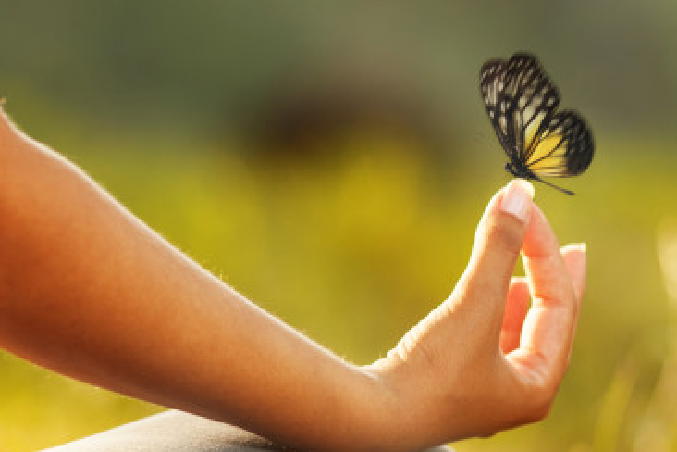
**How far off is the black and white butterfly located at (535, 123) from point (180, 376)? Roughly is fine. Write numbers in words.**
two hundred fourteen millimetres

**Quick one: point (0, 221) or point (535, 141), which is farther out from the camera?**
point (535, 141)

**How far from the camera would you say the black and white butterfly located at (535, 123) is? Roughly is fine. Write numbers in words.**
one thousand one hundred forty-seven millimetres

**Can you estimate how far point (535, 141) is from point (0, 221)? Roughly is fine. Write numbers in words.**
two hundred sixty-five millimetres

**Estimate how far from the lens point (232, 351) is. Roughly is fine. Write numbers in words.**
one thousand sixteen millimetres

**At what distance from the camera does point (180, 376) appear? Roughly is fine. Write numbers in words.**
one thousand nineteen millimetres

